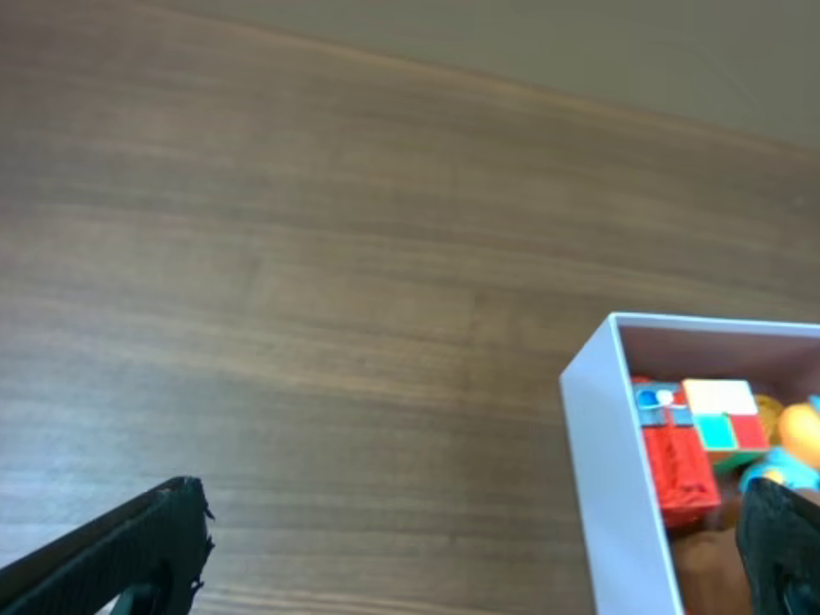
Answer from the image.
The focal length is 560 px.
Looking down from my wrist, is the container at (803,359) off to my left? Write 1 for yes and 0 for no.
0
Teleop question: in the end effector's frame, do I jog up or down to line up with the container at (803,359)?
down
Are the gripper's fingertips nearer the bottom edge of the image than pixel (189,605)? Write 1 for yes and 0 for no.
0
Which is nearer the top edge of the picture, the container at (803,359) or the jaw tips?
the container at (803,359)
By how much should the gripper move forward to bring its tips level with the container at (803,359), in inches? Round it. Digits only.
11
